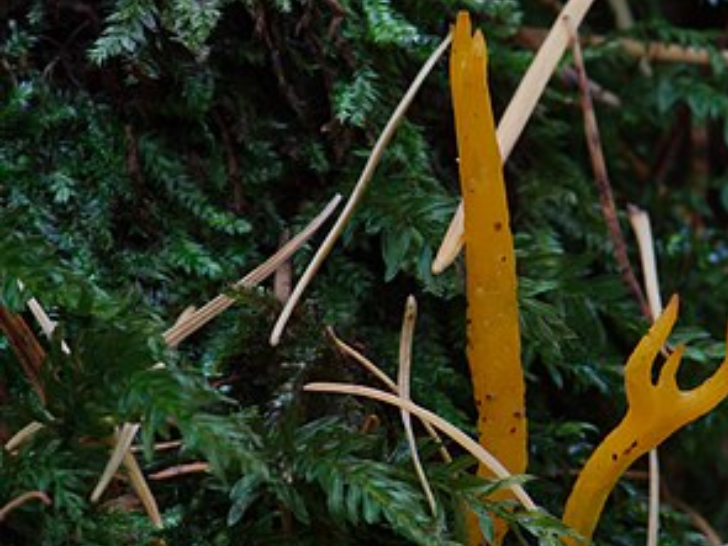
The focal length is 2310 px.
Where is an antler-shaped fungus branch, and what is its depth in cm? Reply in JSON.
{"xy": [588, 510], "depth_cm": 15.1}
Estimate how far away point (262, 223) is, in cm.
16.7
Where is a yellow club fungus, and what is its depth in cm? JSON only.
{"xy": [482, 369], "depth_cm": 15.0}
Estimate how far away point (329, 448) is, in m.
0.151
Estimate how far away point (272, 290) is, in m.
0.162
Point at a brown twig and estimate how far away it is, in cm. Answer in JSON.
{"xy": [605, 179], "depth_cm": 17.6}
